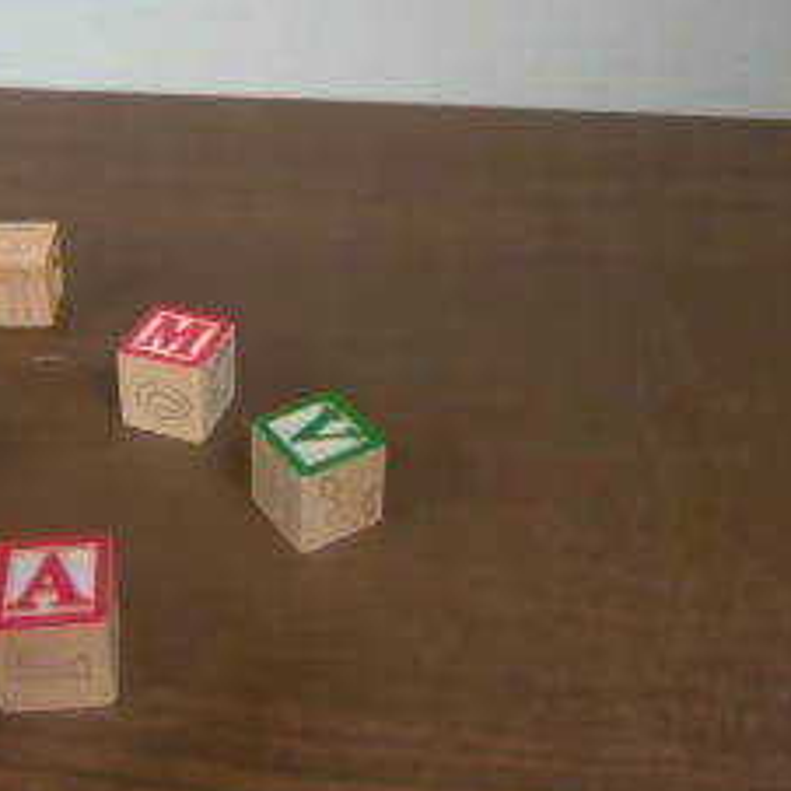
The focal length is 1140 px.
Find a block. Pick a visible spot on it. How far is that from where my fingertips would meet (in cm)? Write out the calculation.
Where the fingertips would meet: at (288, 645), depth ≈ 9.5 cm
Block: at (47, 603), depth ≈ 27.7 cm
Ahead = object depth − fingertip depth = 27.7 − 9.5 = 18.2 cm
Right of the fingertips ≈ -5.9 cm
Down from the fingertips ≈ 5.7 cm
Total distance = √(ahead² + right² + down²) = √(18.2² + (-5.9)² + 5.7²) = 20.0 cm
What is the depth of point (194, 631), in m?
0.31
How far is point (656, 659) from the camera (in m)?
0.30
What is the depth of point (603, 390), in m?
0.40
